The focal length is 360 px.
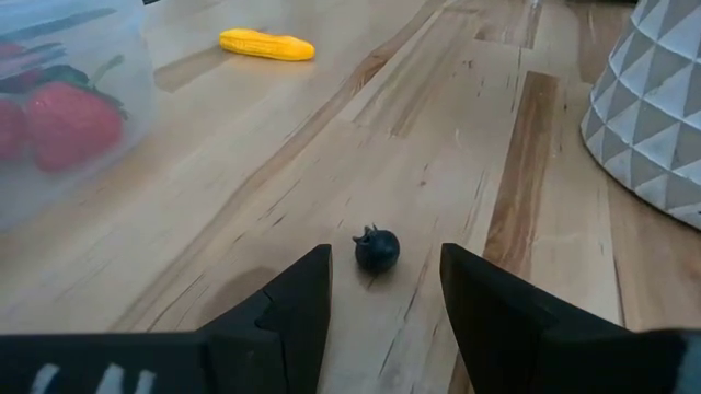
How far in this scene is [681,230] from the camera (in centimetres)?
13.8

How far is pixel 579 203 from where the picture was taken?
148 mm

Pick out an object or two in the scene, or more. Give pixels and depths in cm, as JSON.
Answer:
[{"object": "small dark berry", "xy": [377, 251], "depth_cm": 11.4}]

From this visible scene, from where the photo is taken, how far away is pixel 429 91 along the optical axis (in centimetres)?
21.3

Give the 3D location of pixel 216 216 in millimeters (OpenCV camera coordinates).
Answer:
(-54, 7, 135)

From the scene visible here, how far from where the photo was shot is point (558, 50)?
267mm

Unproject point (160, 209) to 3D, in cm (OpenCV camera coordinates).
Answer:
(-7.6, 0.5, 13.6)

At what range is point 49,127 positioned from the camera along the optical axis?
124mm

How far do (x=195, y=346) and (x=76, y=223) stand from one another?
0.13m

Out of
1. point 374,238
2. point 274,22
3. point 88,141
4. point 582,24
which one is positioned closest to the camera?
point 374,238

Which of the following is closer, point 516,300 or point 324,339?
point 516,300

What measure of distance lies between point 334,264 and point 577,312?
0.07 meters

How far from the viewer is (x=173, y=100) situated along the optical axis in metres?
0.20

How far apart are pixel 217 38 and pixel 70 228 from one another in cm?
18.1

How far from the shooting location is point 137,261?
0.391 feet

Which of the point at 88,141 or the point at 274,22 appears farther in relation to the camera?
the point at 274,22

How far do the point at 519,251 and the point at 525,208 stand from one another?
0.078 feet

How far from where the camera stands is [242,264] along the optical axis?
120mm
